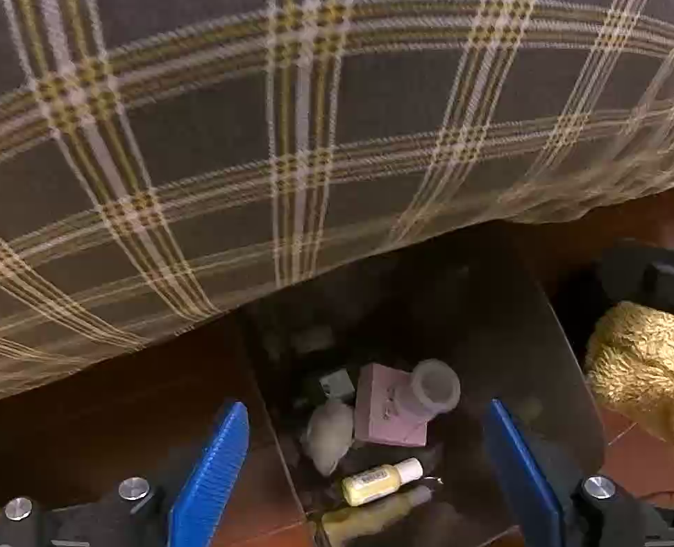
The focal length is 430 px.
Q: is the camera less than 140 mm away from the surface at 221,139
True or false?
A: True.
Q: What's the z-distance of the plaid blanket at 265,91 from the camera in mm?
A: 73 mm.
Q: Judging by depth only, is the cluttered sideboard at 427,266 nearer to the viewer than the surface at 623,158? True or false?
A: Cluttered sideboard not visible.
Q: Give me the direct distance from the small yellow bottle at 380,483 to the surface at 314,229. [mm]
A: 320 mm.
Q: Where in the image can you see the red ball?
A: Red ball not found.
